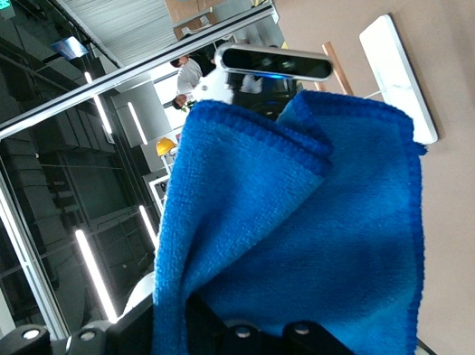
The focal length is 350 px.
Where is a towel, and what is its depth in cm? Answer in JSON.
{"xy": [290, 224], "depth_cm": 15.9}
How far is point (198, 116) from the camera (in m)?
0.144
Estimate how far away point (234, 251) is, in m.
0.147
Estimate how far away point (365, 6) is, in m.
0.668
